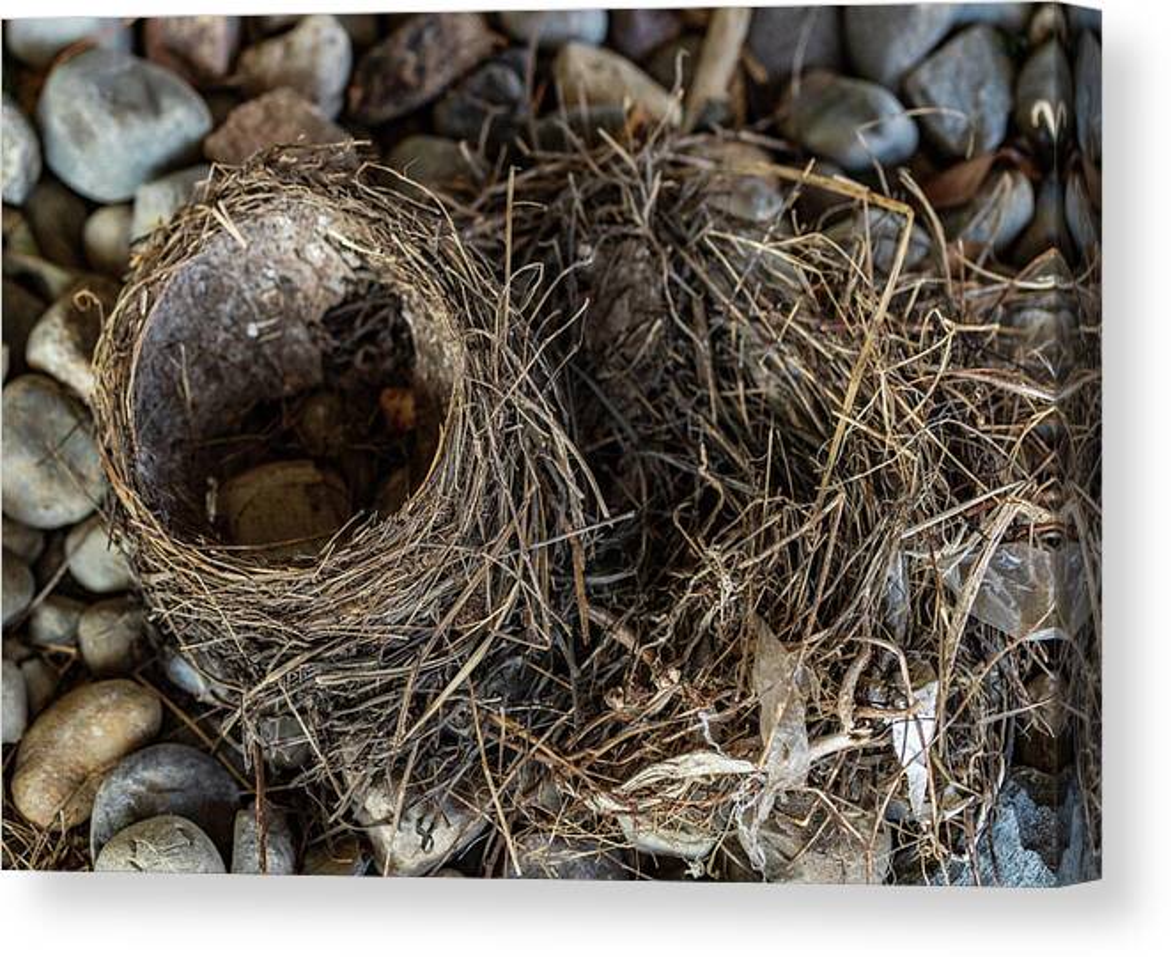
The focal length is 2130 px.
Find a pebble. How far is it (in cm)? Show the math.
Position in the image: (117, 123)
Edge pixels: (41, 126), (209, 119)
Size in the image = √((209 - 41)² + (126 - 119)²) = 168 px
Physical size ≈ 5.0 cm
Distance from the camera = focal length × physical size / size in the image = 2130 × 5.0 / 168 = 63.4 cm
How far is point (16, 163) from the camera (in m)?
0.63
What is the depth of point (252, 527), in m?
0.61
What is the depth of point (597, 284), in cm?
61.8
